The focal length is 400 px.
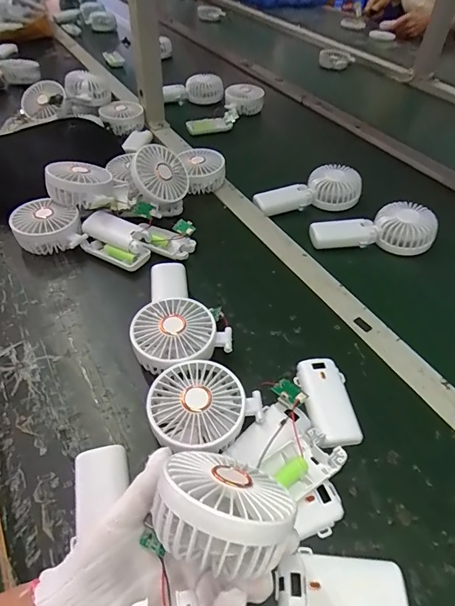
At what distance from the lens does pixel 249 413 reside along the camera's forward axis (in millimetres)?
372

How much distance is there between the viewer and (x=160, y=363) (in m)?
0.39

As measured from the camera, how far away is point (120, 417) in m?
0.40

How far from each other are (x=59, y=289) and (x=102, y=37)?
5.283ft

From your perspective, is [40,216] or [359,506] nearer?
[359,506]

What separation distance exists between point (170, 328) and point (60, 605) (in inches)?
9.42

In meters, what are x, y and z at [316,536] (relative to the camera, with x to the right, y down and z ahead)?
(0.072, 0.189, 0.327)

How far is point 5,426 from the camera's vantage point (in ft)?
1.26

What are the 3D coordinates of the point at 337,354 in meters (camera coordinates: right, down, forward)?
(0.123, 0.058, 0.453)

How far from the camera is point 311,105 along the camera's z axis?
1.00 meters

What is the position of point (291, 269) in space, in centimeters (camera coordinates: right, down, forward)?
(8.9, -4.7, 55.8)

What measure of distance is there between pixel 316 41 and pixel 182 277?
1.18m

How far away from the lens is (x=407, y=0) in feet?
5.56

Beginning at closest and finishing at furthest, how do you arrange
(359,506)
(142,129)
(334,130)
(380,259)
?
(359,506) < (380,259) < (142,129) < (334,130)

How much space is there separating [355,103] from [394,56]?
316mm

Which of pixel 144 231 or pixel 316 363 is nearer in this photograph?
pixel 316 363

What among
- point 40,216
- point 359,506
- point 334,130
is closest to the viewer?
point 359,506

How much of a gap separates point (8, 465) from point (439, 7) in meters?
1.45

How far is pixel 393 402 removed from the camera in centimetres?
41.8

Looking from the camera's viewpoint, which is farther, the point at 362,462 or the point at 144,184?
the point at 144,184

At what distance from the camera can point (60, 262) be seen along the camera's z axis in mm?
555

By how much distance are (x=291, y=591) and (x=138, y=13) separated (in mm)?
886

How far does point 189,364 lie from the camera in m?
0.39
